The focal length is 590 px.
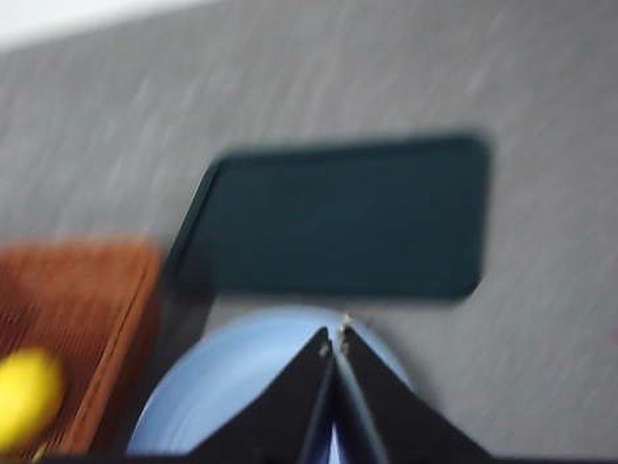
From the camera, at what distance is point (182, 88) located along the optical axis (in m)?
0.688

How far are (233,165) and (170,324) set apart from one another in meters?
0.164

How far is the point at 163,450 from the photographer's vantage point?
40.9 cm

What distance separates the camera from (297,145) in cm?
54.6

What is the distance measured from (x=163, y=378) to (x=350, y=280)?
150 mm

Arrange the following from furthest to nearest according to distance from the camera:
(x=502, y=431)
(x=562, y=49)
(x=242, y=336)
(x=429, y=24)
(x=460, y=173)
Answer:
(x=429, y=24) > (x=562, y=49) > (x=460, y=173) > (x=242, y=336) > (x=502, y=431)

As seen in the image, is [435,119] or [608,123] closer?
[608,123]

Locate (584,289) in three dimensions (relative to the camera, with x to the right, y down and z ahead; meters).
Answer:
(0.174, 0.036, 0.366)

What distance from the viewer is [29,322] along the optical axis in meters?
0.523

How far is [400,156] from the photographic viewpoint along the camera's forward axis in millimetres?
484

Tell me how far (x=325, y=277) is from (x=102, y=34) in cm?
61.2

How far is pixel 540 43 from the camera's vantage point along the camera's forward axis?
1.668 ft

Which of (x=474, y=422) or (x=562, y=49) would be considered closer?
(x=474, y=422)

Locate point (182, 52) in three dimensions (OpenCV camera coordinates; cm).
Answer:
(-15.7, -22.2, 73.9)

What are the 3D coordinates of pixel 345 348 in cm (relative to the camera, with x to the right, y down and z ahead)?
(0.7, 2.3, 11.6)

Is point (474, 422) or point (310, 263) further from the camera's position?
point (310, 263)

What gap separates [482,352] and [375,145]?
20.7cm

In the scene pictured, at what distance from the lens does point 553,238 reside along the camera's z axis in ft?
1.295

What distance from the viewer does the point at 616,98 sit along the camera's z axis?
1.452ft

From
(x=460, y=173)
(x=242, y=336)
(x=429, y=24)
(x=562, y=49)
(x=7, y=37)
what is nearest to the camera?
(x=242, y=336)

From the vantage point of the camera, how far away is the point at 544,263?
0.387 meters

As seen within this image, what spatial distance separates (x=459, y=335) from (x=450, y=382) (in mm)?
32

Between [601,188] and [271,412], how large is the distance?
0.380 metres
